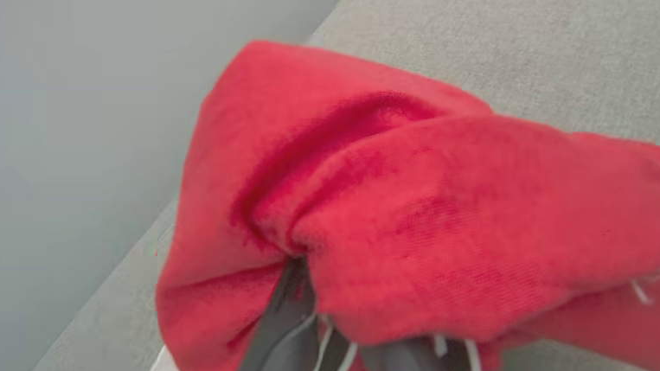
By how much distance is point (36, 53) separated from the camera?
1.287ft

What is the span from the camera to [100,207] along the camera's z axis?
0.501 m

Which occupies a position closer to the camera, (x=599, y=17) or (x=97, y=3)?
(x=599, y=17)

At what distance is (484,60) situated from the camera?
0.331 meters

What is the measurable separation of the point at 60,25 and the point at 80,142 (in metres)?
0.119

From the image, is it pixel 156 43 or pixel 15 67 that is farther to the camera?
pixel 156 43

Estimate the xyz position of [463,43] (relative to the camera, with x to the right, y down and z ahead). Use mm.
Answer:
(107, -114, 350)

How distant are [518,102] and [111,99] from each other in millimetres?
407

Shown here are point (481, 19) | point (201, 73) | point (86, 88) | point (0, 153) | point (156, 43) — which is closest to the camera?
point (481, 19)

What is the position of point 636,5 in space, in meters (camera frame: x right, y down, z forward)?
(0.232, -0.137, 0.329)

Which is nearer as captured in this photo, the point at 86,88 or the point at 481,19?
the point at 481,19

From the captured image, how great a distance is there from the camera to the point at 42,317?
0.490 m

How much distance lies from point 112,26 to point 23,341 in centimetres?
38.4

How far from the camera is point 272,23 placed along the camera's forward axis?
0.604m

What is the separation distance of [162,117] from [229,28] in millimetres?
143

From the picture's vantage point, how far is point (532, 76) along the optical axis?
30.9 cm

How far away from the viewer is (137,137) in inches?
19.88

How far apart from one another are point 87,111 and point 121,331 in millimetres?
274

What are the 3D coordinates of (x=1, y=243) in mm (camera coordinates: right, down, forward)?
(-345, 60, 426)

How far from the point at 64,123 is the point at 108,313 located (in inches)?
9.51

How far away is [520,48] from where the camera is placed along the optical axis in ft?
1.077

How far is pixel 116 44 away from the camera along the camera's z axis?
44.8 centimetres

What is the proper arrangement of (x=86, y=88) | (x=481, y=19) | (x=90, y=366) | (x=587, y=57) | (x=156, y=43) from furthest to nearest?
(x=156, y=43) → (x=86, y=88) → (x=481, y=19) → (x=587, y=57) → (x=90, y=366)
